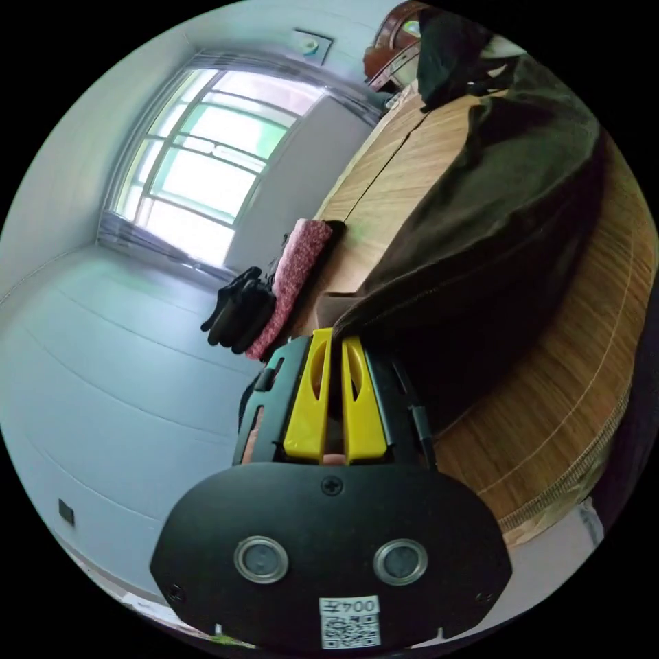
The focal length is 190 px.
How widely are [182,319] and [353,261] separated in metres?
1.639

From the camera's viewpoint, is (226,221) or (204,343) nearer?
(204,343)

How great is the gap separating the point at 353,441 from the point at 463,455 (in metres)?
0.129

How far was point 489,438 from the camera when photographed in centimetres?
10.6

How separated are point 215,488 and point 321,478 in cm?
3.4

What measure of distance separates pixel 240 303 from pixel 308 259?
25.3 centimetres

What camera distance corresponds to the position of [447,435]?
0.138 meters

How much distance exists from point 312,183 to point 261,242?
83.0 cm

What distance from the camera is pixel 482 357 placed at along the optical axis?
12.6 centimetres

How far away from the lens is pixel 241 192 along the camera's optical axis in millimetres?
1613

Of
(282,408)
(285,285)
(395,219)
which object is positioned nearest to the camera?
(282,408)

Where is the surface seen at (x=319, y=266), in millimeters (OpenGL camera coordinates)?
(-37, 222, -596)

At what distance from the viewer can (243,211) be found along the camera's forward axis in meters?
1.684

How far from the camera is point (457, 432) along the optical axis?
0.132 m

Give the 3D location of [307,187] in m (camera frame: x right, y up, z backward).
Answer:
(-0.246, 1.517, -1.636)

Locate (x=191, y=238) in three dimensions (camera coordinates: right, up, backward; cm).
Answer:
(-160.8, 111.0, -171.2)

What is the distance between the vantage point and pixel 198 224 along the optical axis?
1655 millimetres

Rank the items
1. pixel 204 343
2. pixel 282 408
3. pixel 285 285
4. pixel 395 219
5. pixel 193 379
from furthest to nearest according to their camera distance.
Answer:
pixel 204 343 → pixel 193 379 → pixel 285 285 → pixel 395 219 → pixel 282 408

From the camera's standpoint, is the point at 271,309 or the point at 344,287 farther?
the point at 271,309

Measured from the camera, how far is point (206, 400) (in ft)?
3.369

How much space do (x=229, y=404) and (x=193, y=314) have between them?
0.972m

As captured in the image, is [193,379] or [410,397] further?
[193,379]

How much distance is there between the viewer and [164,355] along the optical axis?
103.6 centimetres
